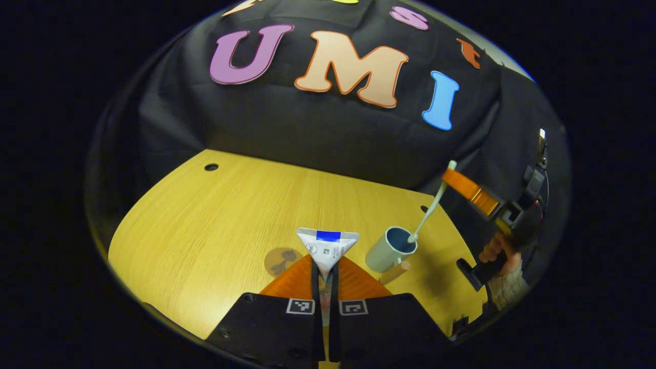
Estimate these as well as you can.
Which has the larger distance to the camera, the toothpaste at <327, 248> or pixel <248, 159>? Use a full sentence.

As for the toothpaste at <327, 248> and pixel <248, 159>, the farther away is pixel <248, 159>.

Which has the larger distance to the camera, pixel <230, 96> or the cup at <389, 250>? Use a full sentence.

As for pixel <230, 96> and the cup at <389, 250>, the farther away is pixel <230, 96>.

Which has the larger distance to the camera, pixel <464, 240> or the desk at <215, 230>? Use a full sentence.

As for pixel <464, 240> and the desk at <215, 230>, the farther away is pixel <464, 240>.

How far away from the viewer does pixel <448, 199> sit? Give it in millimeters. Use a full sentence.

The z-distance from the camera to pixel <448, 199> is 673 mm.

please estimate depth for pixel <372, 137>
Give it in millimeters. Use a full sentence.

Pixel <372, 137> has a depth from the camera of 539 mm.

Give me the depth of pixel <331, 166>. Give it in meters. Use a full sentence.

In camera coordinates, pixel <331, 166> has a depth of 0.614 m.

